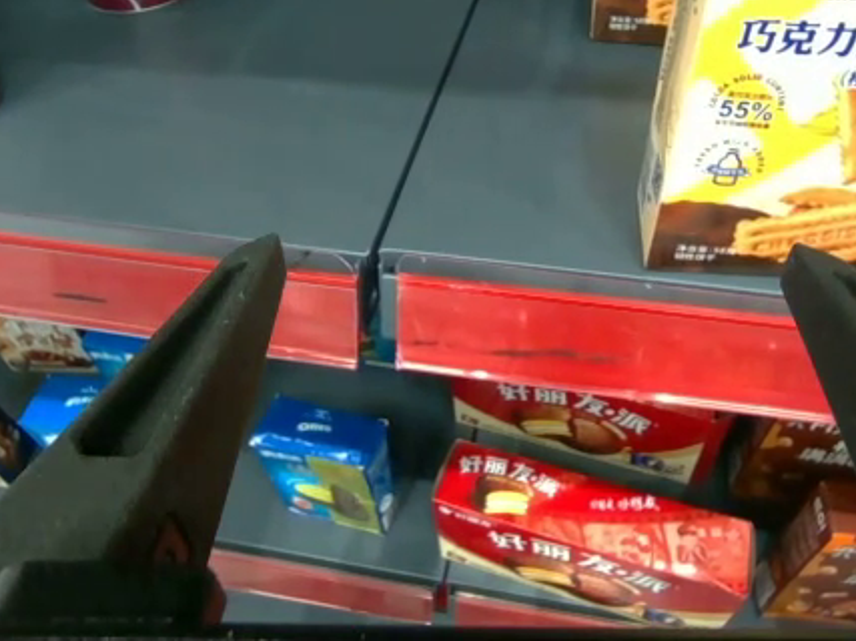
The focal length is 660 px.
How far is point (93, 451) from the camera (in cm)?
7.6
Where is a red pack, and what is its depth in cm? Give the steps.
Position in the image: (640, 553)
Edge pixels: (435, 497), (748, 586)
Size in the image = sqrt((748 - 435)^2 + (586 - 497)^2) = 325 px
Real size ≈ 24.1 cm
Distance = focal length * real size / size in the image = 660 * 24.1 / 325 = 48.9 cm
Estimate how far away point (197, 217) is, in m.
0.281
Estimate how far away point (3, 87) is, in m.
0.349
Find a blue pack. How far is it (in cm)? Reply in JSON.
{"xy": [65, 393], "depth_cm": 54.9}
